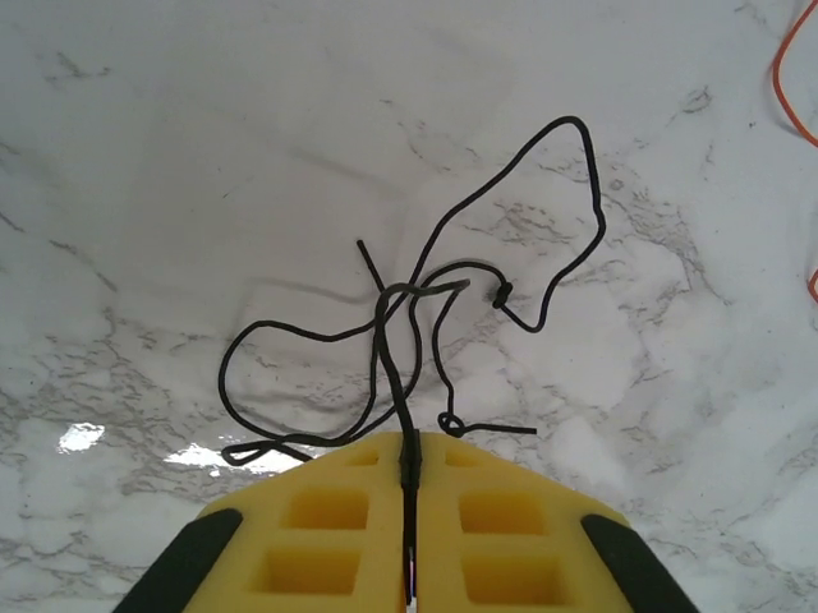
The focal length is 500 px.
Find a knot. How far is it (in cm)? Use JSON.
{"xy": [450, 420], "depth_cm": 17.0}
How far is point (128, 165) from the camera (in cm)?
13.3
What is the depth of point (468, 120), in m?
0.156
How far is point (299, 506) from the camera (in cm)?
7.0
